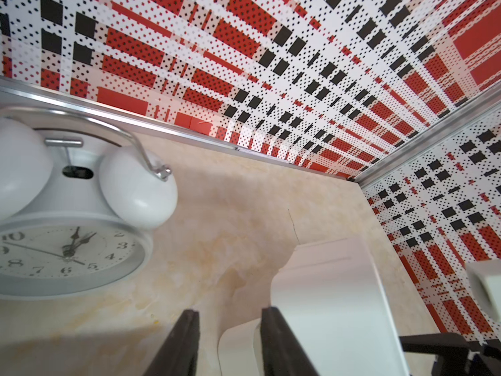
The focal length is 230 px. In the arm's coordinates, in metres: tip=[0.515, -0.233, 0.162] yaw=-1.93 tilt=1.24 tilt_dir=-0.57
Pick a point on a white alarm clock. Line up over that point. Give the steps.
White alarm clock: pixel (53, 253)
Spot straight below the gripper: (135, 362)
Error right in the image ≈ -0.082 m
Error up in the image ≈ 0.045 m
Image right, in the arm's axes = (cos(yaw), sin(yaw)) = (cos(-1.93), sin(-1.93)) = (-0.352, -0.936)
Image up, in the arm's axes = (-sin(yaw), cos(yaw)) = (0.936, -0.352)
Move = error right * image right + error up * image up = -0.082 * (-0.352, -0.936) + 0.045 * (0.936, -0.352) = (0.071, 0.061) m
New position = tip + move = (0.515, -0.233) + (0.071, 0.061) = (0.586, -0.172) m
Length of the move = sqrt(0.071^2 + 0.061^2) = 0.094 m
Lined up before moving (within 0.02 m)? 0.094 >= 0.02, so no
